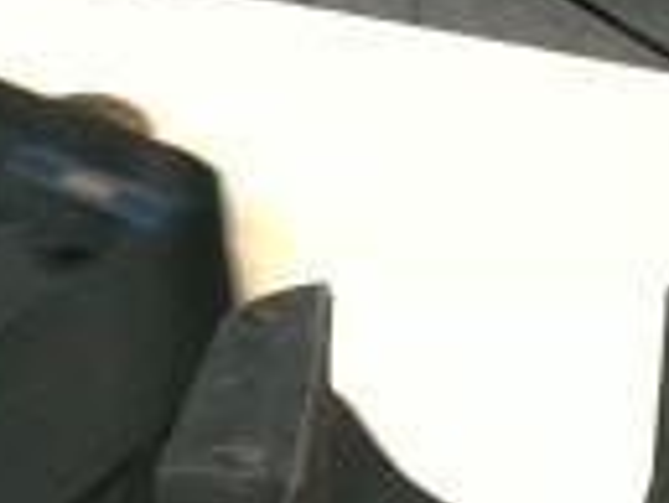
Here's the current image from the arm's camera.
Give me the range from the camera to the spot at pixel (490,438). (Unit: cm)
It's about 26.3 cm away.
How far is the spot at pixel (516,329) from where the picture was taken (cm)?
I'd estimate 28.5 cm.
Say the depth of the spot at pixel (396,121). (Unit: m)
Its depth is about 0.341 m.
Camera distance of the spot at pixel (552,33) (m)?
1.393 m.
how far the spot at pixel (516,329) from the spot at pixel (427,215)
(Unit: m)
Looks like 0.046 m.
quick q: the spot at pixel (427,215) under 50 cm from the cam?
yes
